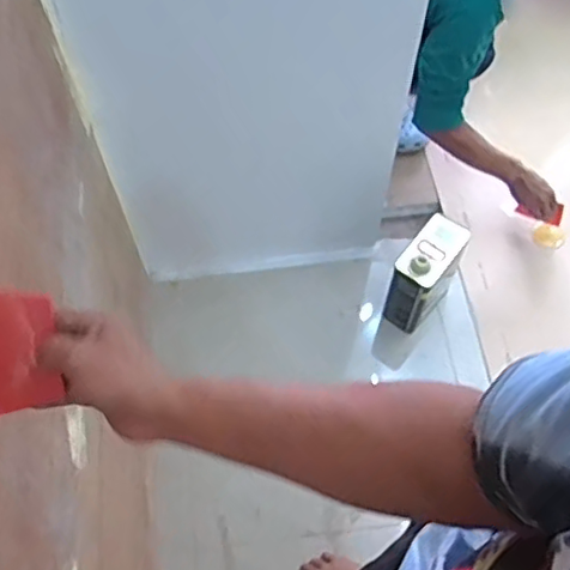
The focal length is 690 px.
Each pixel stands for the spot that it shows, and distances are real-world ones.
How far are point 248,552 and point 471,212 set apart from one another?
947 millimetres

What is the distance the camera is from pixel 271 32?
4.133ft

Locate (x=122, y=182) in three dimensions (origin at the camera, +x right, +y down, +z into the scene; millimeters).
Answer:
(-368, -233, 1534)

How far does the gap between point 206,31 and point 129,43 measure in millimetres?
162

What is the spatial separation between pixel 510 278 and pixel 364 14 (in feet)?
2.870

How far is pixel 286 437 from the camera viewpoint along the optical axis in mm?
458

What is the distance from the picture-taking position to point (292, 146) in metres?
1.444

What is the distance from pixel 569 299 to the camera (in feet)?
5.788

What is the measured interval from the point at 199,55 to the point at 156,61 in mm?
93

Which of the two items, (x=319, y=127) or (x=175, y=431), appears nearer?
(x=175, y=431)

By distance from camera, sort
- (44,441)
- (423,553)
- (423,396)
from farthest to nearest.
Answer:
(44,441), (423,553), (423,396)

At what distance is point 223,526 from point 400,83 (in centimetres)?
89.2

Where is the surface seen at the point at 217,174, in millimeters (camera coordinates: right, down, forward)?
(-152, -248, 1522)

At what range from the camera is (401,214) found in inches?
68.57

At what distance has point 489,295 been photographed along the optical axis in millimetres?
1810

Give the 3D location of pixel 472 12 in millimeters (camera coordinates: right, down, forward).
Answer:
(363, -529, 1323)

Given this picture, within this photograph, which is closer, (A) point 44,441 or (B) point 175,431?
(B) point 175,431

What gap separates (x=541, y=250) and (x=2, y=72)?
1.397m

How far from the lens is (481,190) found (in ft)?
5.400

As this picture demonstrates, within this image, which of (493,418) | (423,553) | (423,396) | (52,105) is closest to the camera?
(493,418)

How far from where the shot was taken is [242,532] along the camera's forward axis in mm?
1336

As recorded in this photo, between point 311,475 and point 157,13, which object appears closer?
point 311,475

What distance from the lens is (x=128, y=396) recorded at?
0.470 m
